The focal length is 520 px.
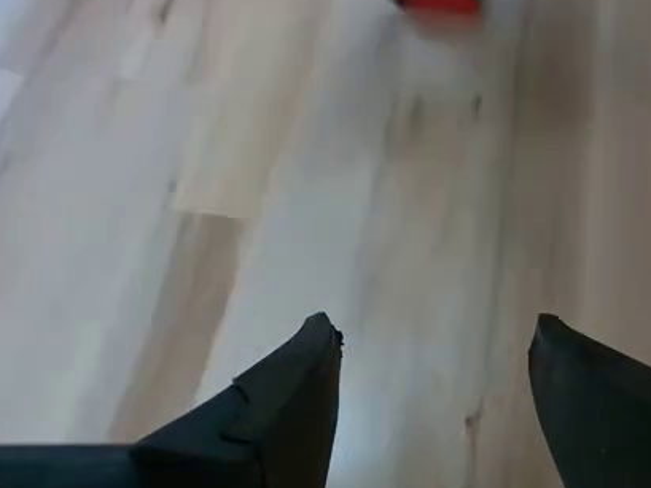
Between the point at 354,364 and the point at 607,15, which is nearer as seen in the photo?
the point at 354,364

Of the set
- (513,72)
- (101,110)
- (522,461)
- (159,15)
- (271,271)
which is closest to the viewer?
(522,461)

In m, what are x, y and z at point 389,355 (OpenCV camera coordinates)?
(0.023, 0.040, 0.184)

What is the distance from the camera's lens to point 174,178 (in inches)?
8.99

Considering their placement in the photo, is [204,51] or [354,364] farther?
[204,51]

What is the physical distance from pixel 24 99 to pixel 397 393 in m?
0.218

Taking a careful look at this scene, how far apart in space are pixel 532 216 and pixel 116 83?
198 mm

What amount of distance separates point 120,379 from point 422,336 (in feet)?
0.365

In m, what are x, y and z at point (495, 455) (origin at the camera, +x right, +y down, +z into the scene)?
(0.057, 0.071, 0.165)

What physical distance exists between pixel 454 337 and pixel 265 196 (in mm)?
96

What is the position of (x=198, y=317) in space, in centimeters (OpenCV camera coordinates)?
(-4.7, 2.8, 20.1)

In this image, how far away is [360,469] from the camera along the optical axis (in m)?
0.170

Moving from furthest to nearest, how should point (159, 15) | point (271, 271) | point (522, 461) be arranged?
point (159, 15) > point (271, 271) > point (522, 461)

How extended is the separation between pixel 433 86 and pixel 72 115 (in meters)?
0.165

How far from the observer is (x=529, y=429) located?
167 millimetres

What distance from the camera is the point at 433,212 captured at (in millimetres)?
204

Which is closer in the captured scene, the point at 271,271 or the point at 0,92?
the point at 271,271

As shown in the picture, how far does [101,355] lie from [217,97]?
4.77 inches

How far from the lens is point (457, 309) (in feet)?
0.614

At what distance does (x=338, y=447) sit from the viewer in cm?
17.4

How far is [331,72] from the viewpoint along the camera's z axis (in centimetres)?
24.0

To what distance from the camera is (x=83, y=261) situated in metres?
0.218

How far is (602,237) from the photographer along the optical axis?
190mm
